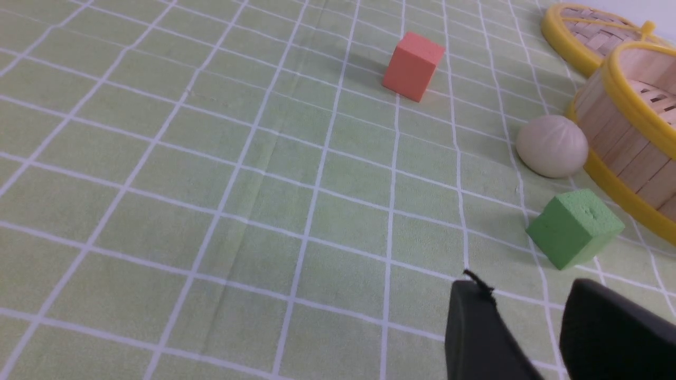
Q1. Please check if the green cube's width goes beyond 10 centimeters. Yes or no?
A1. no

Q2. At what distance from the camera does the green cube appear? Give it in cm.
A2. 29.8 centimeters

